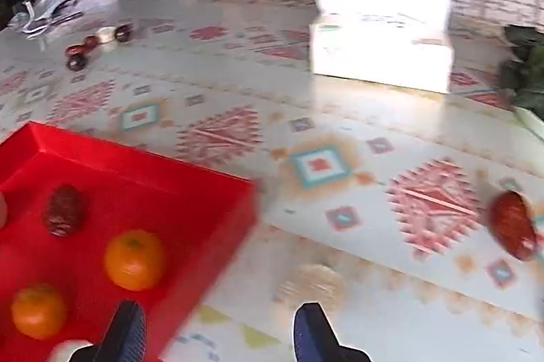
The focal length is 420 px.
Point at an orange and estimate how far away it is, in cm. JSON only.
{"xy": [134, 260], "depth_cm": 22.9}
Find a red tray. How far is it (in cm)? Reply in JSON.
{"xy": [202, 210], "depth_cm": 28.7}
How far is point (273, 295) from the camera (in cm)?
23.5
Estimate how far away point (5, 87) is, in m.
0.525
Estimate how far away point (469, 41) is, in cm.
45.3
